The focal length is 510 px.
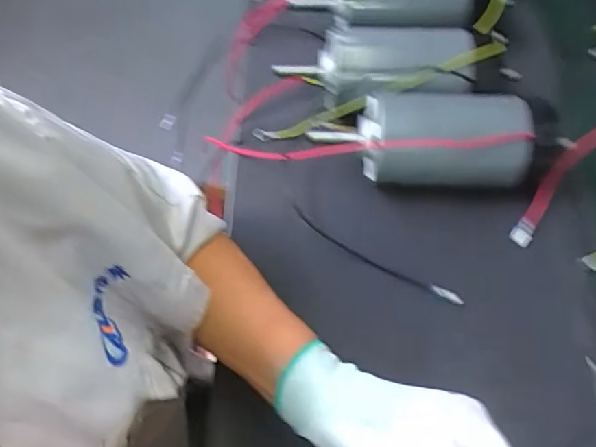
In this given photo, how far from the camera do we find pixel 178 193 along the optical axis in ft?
1.22

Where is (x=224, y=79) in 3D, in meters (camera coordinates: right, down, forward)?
(-0.097, -0.191, 0.675)

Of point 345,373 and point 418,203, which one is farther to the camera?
point 418,203

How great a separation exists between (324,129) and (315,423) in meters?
0.29

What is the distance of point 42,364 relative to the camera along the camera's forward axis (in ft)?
0.68

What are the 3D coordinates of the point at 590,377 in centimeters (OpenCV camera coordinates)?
(23.2, 12.2, 40.0)

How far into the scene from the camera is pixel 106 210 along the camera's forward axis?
24.5 cm

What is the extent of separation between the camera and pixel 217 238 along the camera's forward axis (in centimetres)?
38.6

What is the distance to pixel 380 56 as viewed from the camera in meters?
0.48

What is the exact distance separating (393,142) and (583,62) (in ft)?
0.81

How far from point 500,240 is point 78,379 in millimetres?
369

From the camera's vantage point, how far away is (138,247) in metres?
0.27

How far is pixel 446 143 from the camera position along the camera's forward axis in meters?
0.42

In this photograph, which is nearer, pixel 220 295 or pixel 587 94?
pixel 220 295

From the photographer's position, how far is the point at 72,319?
0.720 feet

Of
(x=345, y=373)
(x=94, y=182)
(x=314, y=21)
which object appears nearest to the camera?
(x=94, y=182)

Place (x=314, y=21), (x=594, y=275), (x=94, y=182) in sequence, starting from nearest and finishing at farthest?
(x=94, y=182)
(x=594, y=275)
(x=314, y=21)

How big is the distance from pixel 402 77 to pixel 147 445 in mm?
374

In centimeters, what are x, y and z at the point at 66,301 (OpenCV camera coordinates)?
(-9.9, 3.4, 21.8)

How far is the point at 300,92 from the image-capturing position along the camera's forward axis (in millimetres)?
551

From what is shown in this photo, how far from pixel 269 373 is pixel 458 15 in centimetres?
41.0

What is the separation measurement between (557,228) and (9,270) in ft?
1.41

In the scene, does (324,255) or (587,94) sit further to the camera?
(587,94)
